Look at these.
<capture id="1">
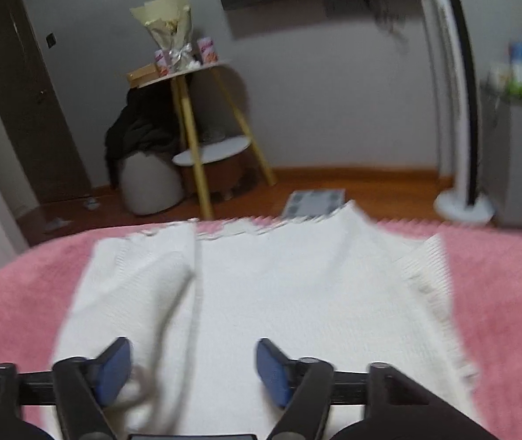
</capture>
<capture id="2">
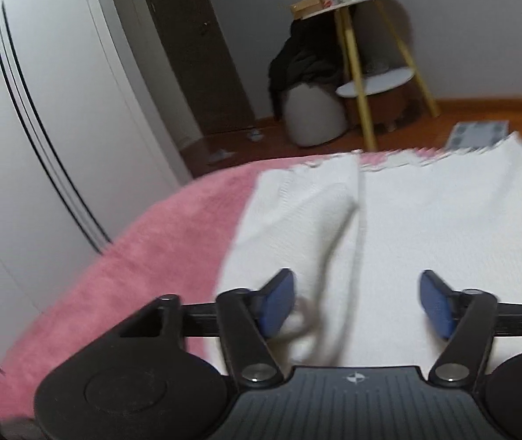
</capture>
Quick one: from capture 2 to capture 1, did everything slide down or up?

Down.

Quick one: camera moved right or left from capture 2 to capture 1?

Right.

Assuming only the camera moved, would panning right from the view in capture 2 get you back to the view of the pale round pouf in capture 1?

Yes.

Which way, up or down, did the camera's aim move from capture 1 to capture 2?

Down.

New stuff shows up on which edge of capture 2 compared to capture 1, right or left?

Left.

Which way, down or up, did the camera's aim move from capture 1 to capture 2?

Down.

